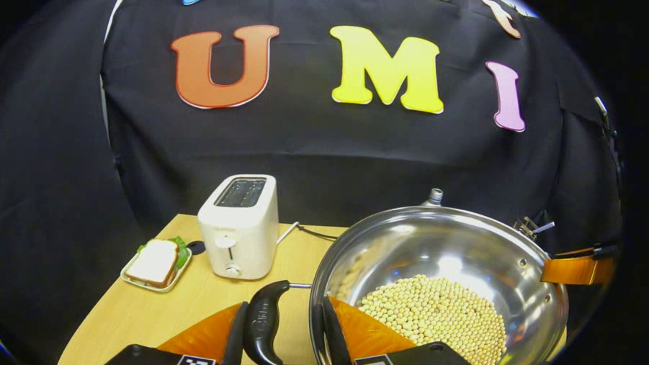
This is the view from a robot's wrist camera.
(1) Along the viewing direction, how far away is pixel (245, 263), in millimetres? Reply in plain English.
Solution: In camera coordinates, pixel (245, 263) has a depth of 349 millimetres.
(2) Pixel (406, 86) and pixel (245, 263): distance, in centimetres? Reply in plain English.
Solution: The Euclidean distance from pixel (406, 86) to pixel (245, 263) measures 63.3 centimetres.
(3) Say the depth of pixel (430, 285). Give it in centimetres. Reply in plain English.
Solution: Pixel (430, 285) is at a depth of 21.7 centimetres.
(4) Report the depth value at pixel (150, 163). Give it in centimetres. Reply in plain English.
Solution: The camera is separated from pixel (150, 163) by 53.1 centimetres.
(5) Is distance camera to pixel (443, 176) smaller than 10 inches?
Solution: No
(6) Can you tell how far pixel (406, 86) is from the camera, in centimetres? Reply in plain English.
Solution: The camera sees pixel (406, 86) at a depth of 56.8 centimetres.
